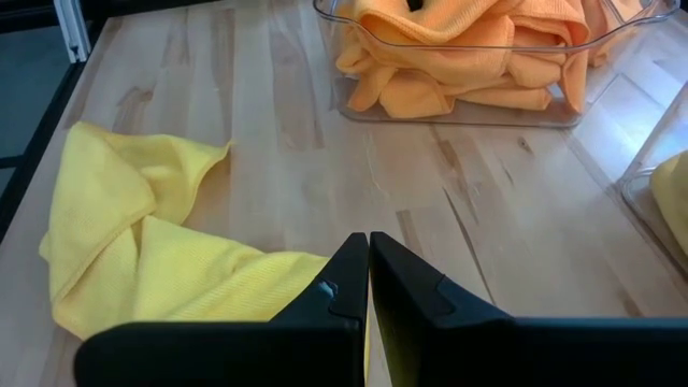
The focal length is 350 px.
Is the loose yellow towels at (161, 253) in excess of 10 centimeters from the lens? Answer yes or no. yes
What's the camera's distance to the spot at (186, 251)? approximately 24.2 centimeters
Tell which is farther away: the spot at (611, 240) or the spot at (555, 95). the spot at (555, 95)
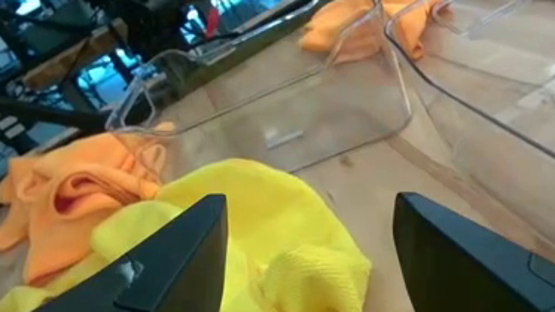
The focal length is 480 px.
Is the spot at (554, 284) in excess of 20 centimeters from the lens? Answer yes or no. no
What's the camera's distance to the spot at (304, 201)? approximately 35.5 centimeters
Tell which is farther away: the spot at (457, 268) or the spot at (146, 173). the spot at (146, 173)
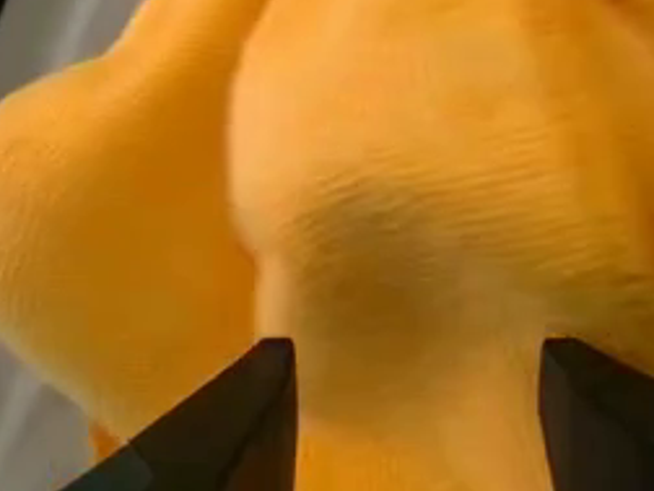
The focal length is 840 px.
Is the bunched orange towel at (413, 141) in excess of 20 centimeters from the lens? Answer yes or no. no
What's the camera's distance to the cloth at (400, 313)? approximately 12.3 centimeters
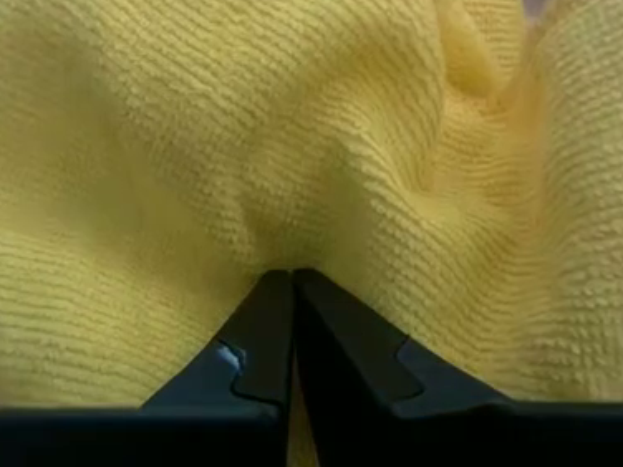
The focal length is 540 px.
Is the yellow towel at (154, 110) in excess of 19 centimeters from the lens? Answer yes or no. no
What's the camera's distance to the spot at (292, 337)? approximately 8.0 centimeters
